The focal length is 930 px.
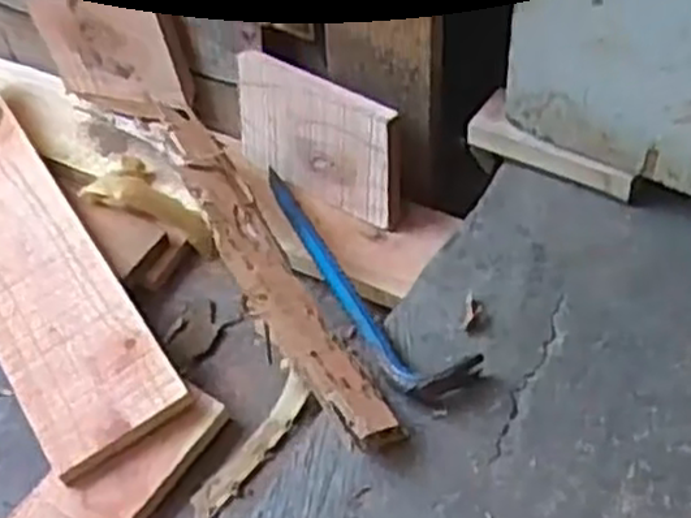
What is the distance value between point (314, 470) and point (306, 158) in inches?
13.37

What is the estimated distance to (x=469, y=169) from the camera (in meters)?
0.839

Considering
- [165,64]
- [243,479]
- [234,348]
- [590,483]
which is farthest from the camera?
[165,64]

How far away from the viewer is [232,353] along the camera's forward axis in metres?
0.818

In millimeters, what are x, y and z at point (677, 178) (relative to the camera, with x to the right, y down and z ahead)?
(245, -59, 689)

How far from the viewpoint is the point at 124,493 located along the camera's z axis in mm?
716

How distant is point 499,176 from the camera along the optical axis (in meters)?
0.778

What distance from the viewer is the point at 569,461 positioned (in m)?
0.603

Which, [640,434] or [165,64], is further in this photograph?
[165,64]

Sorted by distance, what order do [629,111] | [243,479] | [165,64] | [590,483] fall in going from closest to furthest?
[590,483] → [629,111] → [243,479] → [165,64]

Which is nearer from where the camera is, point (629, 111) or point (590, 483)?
point (590, 483)

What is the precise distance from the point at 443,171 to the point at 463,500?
349 millimetres

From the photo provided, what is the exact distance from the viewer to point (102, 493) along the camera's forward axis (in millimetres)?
715

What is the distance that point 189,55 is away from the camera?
0.902 m

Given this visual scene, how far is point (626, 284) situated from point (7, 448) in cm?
51.4

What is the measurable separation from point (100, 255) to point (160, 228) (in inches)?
2.69

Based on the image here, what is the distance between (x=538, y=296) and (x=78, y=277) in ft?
1.293

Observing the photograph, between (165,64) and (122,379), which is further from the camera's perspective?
(165,64)

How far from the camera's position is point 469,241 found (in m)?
0.727

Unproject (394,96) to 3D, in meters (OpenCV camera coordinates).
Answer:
(0.044, -0.145, 0.834)

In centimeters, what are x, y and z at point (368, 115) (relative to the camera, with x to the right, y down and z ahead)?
(2.0, -12.1, 78.4)

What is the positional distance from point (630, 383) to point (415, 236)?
0.869ft

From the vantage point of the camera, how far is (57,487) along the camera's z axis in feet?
2.345
